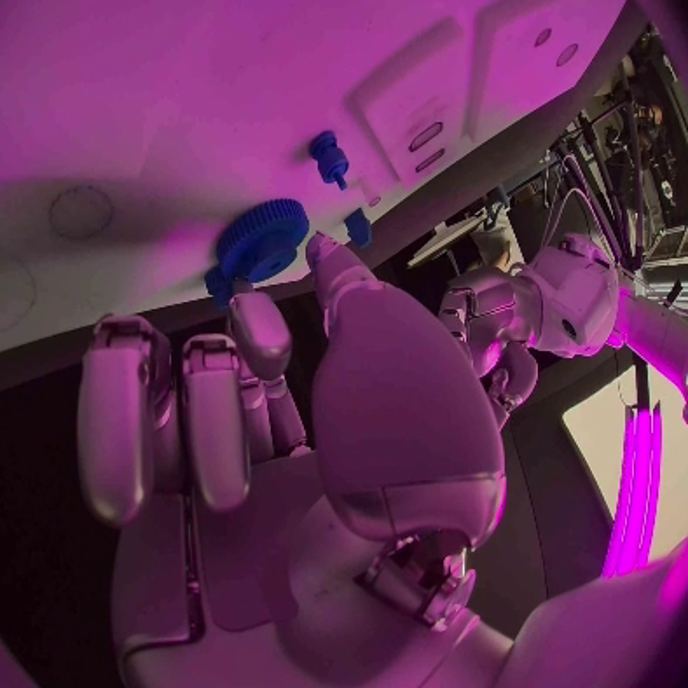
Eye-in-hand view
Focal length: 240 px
Q1. Is the distance from the camera to the spot at (205,170) greater than the distance to the blue gear at pixel (257,240)? Format: JSON
A1. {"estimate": false}

Q2. Which is nearest the camera out of the spot at (353,117) and the spot at (435,145)? Format: JSON
A2. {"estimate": "spot at (353,117)"}

Q3. i need the depth for the spot at (343,219)
Measure in inches. Format: JSON
A3. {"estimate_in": 7.5}

